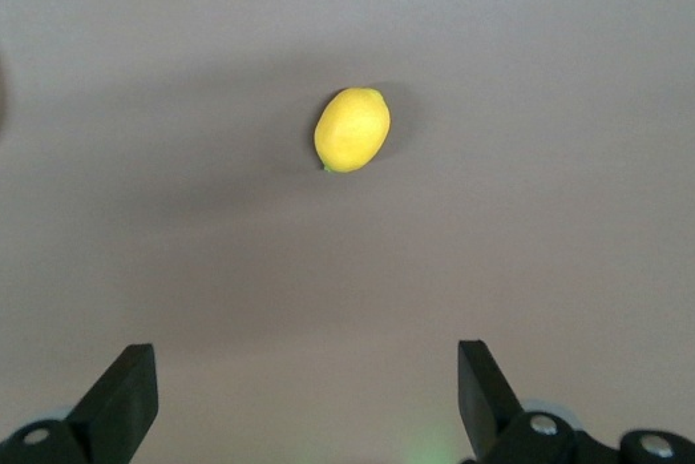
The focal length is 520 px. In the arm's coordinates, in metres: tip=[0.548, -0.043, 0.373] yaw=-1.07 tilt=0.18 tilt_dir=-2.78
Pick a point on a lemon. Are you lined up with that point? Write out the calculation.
Lemon: at (352, 129)
Spot straight below the gripper: (335, 124)
Offset right in the picture ~ 0.016 m
Offset up in the picture ~ -0.004 m
Picture right, in the arm's axes = (cos(yaw), sin(yaw)) = (cos(-1.07), sin(-1.07)) = (0.480, -0.877)
Picture up, in the arm's axes = (-sin(yaw), cos(yaw)) = (0.877, 0.480)
Move = offset right * picture right + offset up * picture up = 0.016 * (0.480, -0.877) + (-0.004) * (0.877, 0.480) = (0.004, -0.016) m
Target = tip + move = (0.548, -0.043) + (0.004, -0.016) = (0.552, -0.059) m
Length of the move = sqrt(0.004**2 + (-0.016)**2) = 0.016 m
Lined up (within 0.02 m)? 0.016 < 0.02, so yes
